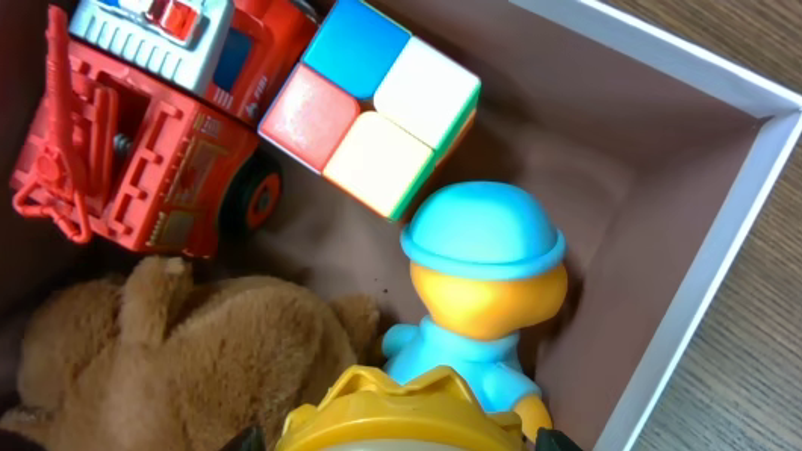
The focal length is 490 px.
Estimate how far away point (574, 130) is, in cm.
17.6
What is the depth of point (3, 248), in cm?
17.0
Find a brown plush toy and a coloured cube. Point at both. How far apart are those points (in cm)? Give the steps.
Brown plush toy: at (167, 362), depth ~ 13.5 cm
Coloured cube: at (312, 112), depth ~ 14.9 cm
Offset across the image ~ 8.2 cm
Depth offset = 14.9 - 13.5 = 1.4 cm
Total distance = sqrt(offset across the image**2 + depth offset**2) = sqrt(8.2**2 + 1.4**2) = 8.3 cm
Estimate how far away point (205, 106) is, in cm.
14.1
